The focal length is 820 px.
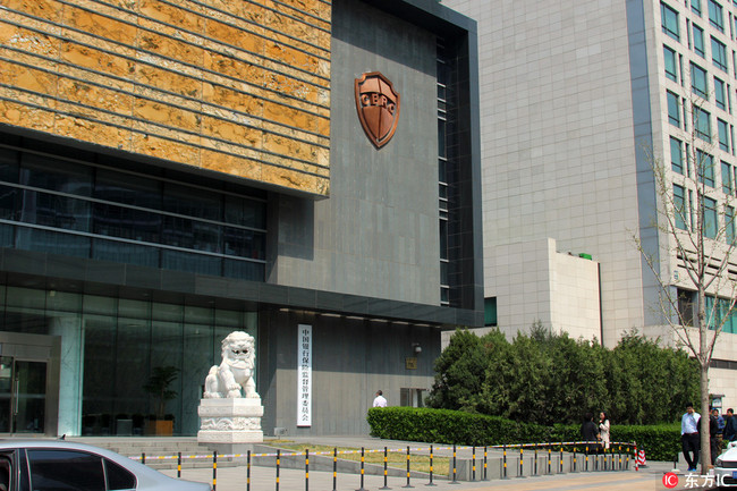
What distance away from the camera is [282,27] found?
31547 mm

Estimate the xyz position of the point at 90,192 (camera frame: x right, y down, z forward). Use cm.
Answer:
(-945, -181, 2780)

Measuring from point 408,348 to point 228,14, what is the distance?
16621 mm

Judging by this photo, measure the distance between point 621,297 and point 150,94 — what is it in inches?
1432

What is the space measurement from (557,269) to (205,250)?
88.7 ft

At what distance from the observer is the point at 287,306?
1266 inches

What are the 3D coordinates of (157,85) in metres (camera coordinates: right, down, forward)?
(-6.97, -5.27, 27.00)

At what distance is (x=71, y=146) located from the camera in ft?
86.1

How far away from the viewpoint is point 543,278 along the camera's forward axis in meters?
50.1

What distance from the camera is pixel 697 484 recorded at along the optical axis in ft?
59.2

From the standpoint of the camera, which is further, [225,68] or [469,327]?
[469,327]

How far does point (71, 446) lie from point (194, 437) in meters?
22.3

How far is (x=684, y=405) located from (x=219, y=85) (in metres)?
22.6

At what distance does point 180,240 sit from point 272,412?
24.3ft

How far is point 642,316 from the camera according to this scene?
5212 cm

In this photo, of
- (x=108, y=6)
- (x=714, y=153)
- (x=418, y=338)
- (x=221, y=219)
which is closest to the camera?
(x=108, y=6)

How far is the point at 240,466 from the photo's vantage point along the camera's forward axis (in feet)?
75.8

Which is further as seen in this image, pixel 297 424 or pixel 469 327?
pixel 469 327

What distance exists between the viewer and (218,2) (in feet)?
96.2

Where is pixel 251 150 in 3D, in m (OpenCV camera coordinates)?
(-4.22, -3.43, 29.47)

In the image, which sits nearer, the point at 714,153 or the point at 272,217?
the point at 272,217

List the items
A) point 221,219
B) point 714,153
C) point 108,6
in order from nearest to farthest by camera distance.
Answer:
point 108,6 < point 221,219 < point 714,153

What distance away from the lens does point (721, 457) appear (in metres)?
17.0
